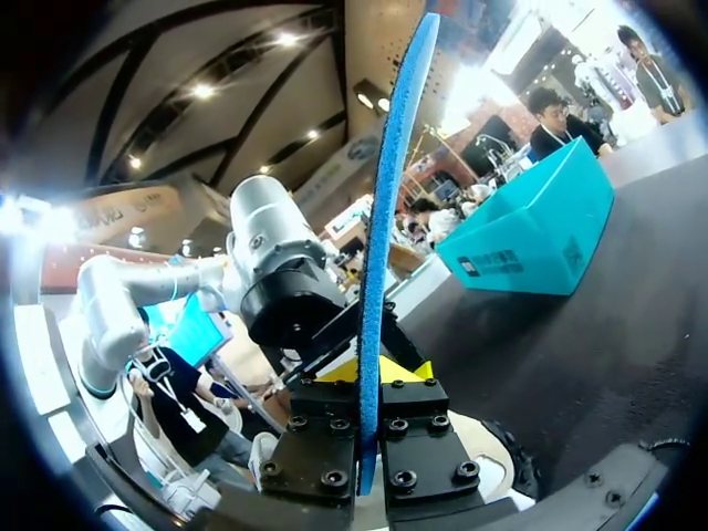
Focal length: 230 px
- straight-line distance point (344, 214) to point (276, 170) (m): 2.6
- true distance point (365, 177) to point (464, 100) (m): 3.6
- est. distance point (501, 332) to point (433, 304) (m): 0.4
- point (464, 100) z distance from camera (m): 4.2
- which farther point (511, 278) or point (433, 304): point (433, 304)
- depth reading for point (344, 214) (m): 6.9
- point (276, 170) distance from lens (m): 6.2
